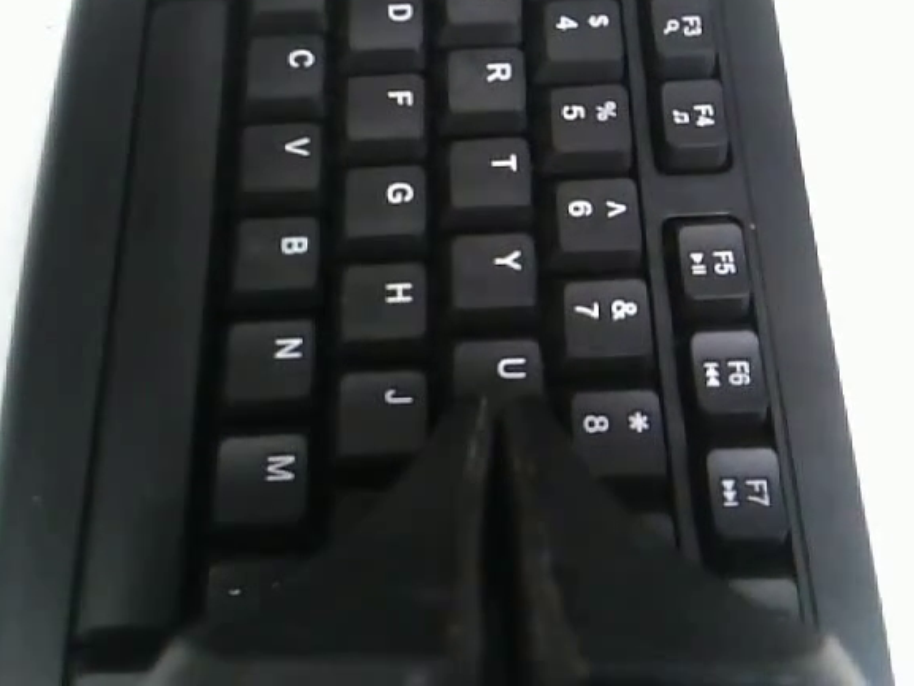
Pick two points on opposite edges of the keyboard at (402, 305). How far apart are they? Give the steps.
Physical span ≈ 14.4 cm
Endpoints: (21, 305), (824, 305)
Span in pixels = 824 − 21 = 803 px
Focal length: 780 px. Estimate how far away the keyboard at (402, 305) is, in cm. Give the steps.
Distance from the camera = focal length × physical span / span in pixels = 780 × 14.4 / 803 = 14.0 cm
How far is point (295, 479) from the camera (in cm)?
12.7
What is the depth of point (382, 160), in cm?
14.6
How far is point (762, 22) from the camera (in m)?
0.154
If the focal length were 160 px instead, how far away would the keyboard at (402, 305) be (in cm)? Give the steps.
Distance from the camera = focal length × physical span / span in pixels = 160 × 14.4 / 803 = 2.9 cm
